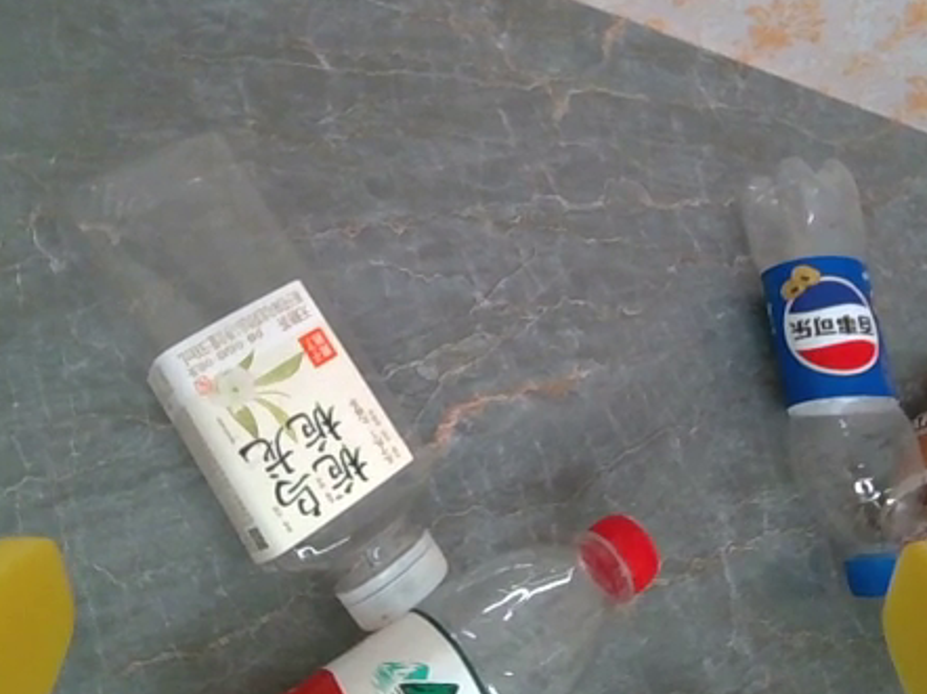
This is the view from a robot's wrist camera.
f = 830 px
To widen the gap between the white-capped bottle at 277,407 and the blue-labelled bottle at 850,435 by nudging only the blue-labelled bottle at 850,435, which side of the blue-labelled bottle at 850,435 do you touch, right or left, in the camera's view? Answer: left
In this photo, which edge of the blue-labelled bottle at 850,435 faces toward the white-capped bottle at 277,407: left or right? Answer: left
